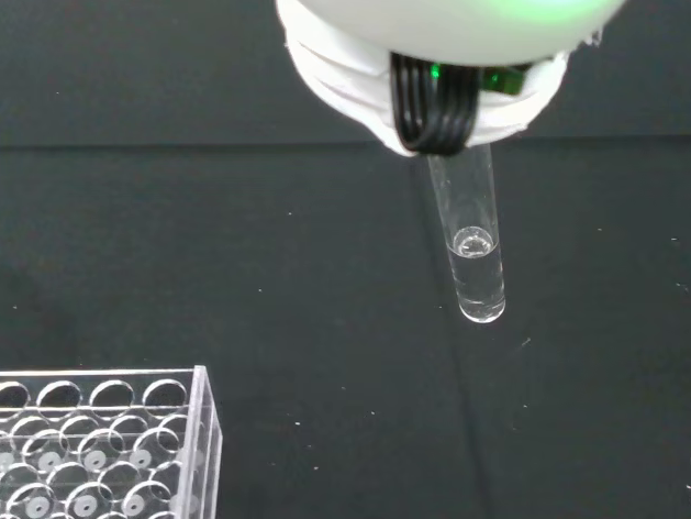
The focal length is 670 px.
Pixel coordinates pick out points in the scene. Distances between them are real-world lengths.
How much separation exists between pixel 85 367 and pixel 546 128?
1.340 feet

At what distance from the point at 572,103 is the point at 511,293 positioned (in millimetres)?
235

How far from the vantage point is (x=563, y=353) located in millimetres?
424

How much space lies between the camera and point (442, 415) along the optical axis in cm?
39.1

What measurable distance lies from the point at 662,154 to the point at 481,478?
0.338m

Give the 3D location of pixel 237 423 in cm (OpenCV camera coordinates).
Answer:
(-6.1, 9.3, 38.1)

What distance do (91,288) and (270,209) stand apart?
0.441 ft

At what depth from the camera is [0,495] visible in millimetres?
339

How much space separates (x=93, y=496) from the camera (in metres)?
0.343

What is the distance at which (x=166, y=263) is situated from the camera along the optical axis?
455 mm

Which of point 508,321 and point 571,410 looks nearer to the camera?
point 571,410

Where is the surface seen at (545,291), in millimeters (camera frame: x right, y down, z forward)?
(136, 22, 456)

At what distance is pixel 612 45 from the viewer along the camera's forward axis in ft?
2.187

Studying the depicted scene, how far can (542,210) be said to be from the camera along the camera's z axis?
1.666 feet

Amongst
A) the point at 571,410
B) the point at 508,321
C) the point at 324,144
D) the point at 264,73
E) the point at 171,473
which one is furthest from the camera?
the point at 264,73

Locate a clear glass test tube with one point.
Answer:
[472, 249]

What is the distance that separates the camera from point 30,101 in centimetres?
55.7

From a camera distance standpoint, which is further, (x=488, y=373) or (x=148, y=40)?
(x=148, y=40)
